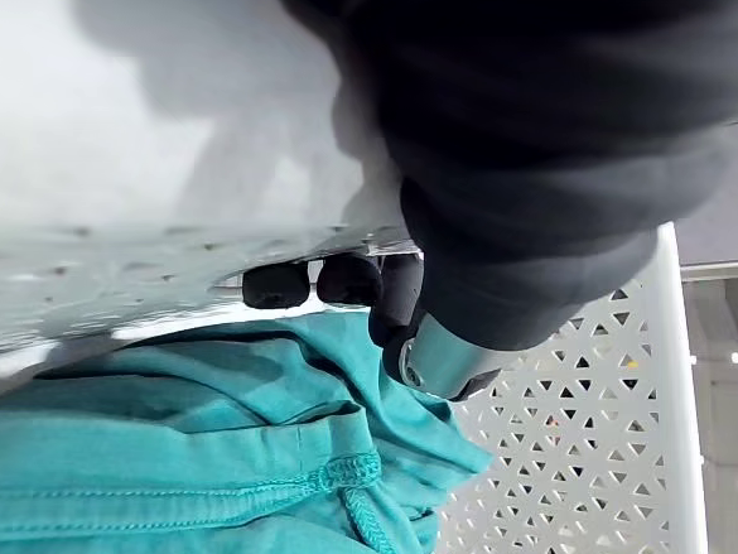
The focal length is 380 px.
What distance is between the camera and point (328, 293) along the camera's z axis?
0.112 meters

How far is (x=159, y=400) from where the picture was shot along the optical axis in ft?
0.442

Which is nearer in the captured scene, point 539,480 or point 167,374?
point 167,374

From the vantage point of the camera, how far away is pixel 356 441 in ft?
0.514

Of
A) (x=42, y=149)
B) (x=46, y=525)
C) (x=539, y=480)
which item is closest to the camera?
(x=42, y=149)

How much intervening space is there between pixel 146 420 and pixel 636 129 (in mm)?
140

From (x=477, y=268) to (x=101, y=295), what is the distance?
0.081m

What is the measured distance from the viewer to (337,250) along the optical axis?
0.307ft

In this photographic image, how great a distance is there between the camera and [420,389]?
99mm

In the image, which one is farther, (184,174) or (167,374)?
(167,374)

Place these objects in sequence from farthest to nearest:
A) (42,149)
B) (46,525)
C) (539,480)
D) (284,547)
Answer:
(539,480)
(284,547)
(46,525)
(42,149)

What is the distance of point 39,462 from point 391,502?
0.120m

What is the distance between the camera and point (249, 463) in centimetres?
13.2

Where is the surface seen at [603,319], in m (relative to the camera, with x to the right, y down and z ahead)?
(0.102, 0.019, 0.167)

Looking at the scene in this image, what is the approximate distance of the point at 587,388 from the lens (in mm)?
176

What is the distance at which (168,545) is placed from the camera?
0.352 ft

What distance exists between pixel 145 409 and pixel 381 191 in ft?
0.392

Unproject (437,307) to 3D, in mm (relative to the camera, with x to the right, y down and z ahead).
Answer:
(14, 6, 76)

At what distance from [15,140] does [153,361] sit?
130mm

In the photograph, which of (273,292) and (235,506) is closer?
(273,292)

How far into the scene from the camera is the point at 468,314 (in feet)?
0.236

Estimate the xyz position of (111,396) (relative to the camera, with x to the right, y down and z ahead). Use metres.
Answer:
(-0.086, 0.040, 0.126)

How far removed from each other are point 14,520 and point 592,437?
208 mm
